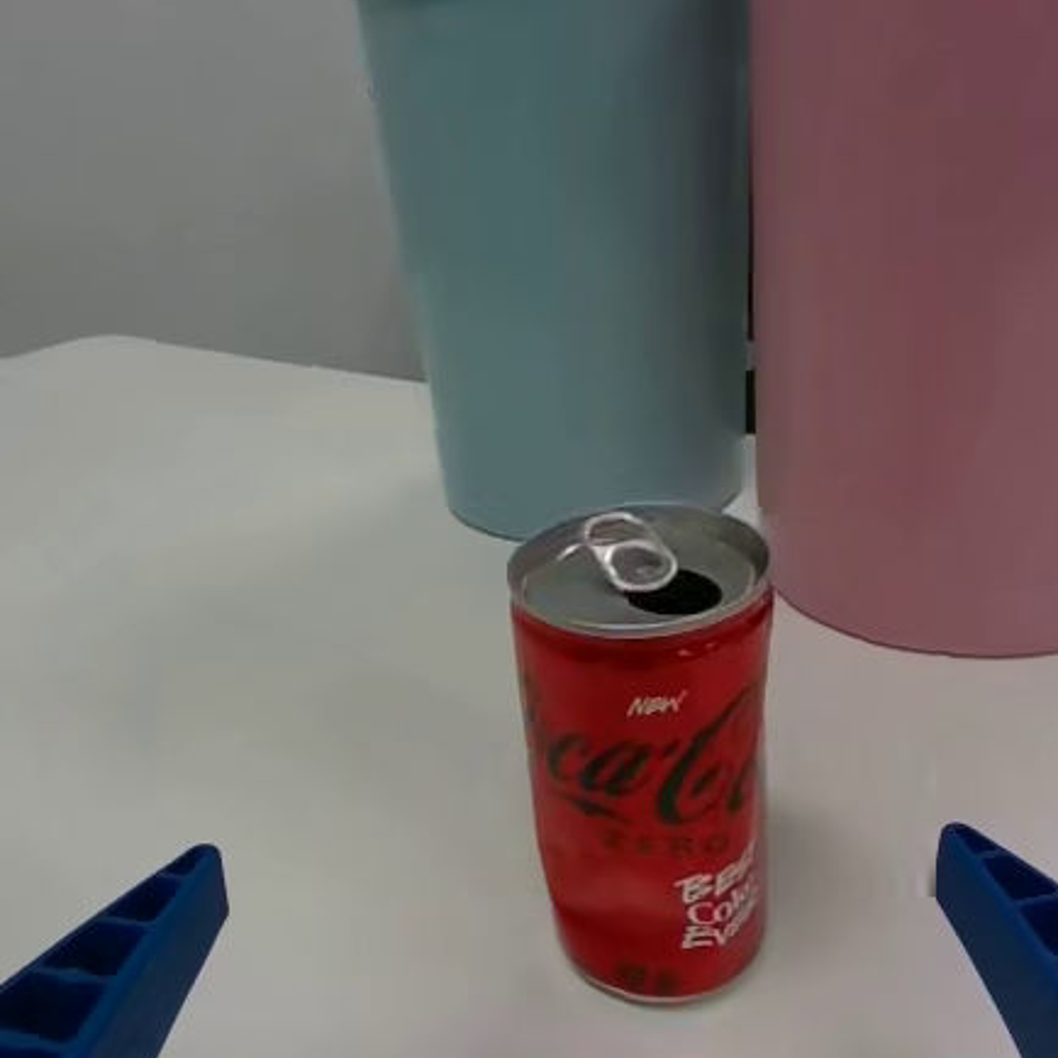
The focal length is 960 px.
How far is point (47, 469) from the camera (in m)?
0.57
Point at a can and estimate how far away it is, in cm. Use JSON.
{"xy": [644, 669], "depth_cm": 17.1}
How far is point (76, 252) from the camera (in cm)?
133.1
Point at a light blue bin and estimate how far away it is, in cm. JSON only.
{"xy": [571, 191], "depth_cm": 35.0}
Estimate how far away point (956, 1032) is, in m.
0.21
